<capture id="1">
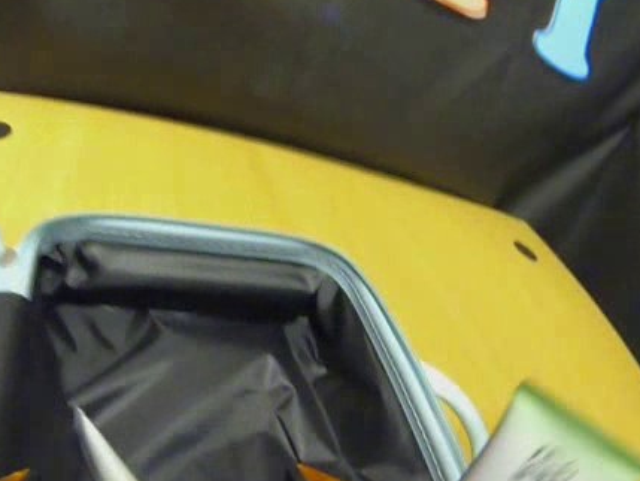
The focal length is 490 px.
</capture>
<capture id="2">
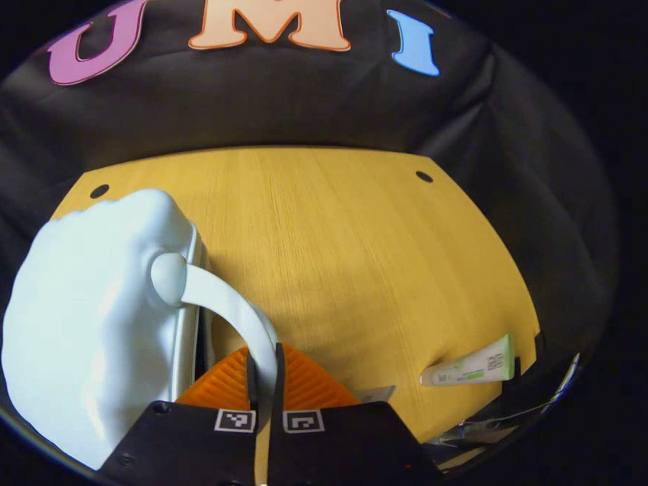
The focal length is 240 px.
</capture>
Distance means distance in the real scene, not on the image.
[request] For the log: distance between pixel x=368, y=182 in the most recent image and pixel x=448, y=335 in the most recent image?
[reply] 37.7cm
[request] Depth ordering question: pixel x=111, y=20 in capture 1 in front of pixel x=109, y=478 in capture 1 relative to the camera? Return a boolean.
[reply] false
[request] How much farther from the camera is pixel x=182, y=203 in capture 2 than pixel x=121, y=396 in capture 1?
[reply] 13.0cm
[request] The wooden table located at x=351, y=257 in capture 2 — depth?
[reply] 35.5cm
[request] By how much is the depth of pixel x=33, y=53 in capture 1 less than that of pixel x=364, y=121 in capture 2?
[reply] 8.3cm
